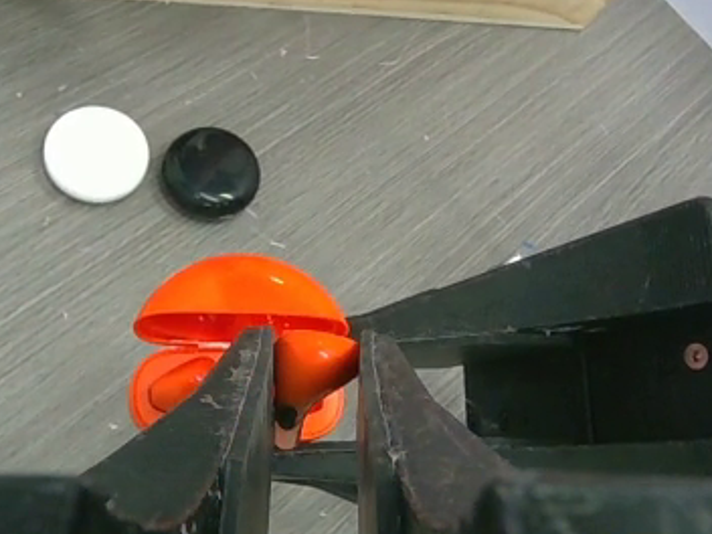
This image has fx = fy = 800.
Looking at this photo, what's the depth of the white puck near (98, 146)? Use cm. 38.0 cm.
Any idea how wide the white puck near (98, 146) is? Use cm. 4.8 cm.
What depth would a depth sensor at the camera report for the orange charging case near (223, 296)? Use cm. 16.9 cm.
